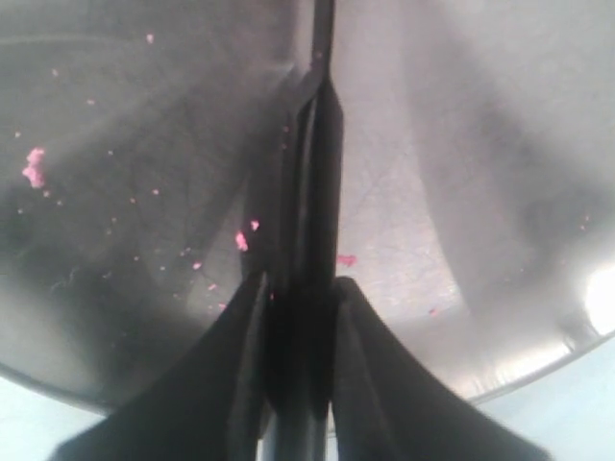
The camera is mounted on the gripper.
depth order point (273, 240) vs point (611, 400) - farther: point (611, 400)
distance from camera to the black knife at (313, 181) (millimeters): 109
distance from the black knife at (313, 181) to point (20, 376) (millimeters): 85
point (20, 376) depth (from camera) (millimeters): 115
